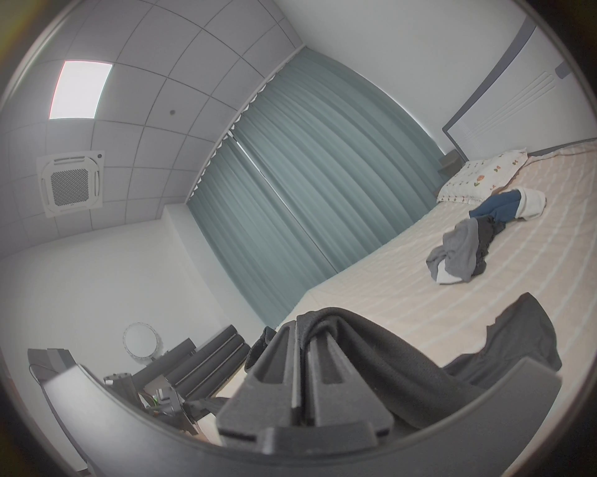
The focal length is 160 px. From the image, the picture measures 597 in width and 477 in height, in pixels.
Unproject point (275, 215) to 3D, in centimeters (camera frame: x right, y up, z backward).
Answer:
(-28.3, 29.4, -201.6)

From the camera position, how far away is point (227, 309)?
7.466 feet

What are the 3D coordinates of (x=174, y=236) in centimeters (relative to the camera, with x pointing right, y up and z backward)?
(-215.7, 3.8, -240.2)

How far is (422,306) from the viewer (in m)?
0.399

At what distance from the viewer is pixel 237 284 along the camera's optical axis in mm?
2593

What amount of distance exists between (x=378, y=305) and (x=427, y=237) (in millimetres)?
509

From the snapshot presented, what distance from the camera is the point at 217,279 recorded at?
244.9 centimetres

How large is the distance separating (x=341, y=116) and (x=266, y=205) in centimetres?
138.6

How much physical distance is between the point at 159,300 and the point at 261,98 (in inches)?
129.07

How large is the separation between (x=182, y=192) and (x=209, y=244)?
3.616 feet

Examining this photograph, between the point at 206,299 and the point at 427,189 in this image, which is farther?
the point at 206,299

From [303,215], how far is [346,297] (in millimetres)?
1178

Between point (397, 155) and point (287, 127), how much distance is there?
1.292m

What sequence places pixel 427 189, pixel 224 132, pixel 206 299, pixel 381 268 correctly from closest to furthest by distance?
1. pixel 381 268
2. pixel 427 189
3. pixel 224 132
4. pixel 206 299

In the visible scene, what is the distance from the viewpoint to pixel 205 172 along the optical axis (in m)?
2.430

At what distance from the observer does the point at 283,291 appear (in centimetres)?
221.3

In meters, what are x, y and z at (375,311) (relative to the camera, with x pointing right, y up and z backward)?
(0.306, -0.288, -0.567)

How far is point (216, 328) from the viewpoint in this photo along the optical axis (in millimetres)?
2263

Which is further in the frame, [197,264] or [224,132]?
[197,264]

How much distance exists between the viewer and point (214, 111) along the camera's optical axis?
164.1 cm

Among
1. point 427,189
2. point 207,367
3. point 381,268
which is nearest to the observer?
point 381,268

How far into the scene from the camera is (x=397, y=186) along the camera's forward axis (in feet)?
4.598
